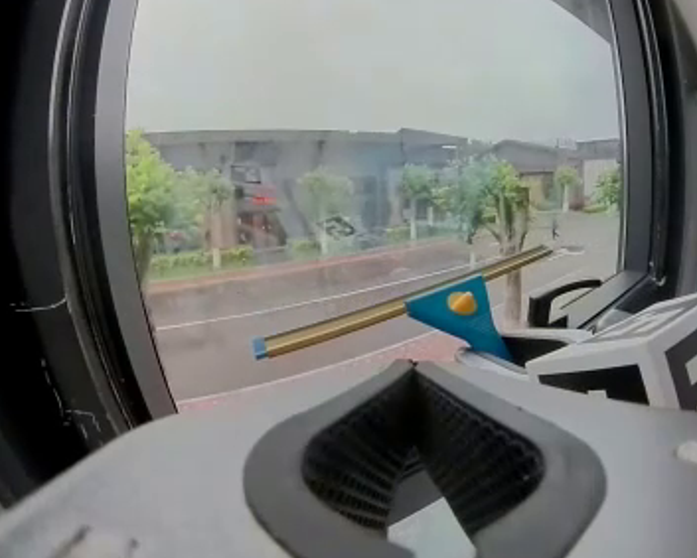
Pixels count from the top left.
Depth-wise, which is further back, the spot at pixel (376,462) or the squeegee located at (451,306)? The squeegee located at (451,306).
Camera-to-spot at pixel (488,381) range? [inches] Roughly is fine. 3 in.
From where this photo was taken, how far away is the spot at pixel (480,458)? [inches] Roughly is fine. 3 in.
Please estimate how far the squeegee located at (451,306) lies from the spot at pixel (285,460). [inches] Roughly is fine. 9 in.
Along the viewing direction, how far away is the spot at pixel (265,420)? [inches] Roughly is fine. 3 in.
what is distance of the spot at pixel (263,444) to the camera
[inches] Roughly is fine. 3 in.
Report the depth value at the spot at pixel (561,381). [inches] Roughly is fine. 4 in.
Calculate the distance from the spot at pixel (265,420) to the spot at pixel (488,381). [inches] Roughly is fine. 3 in.
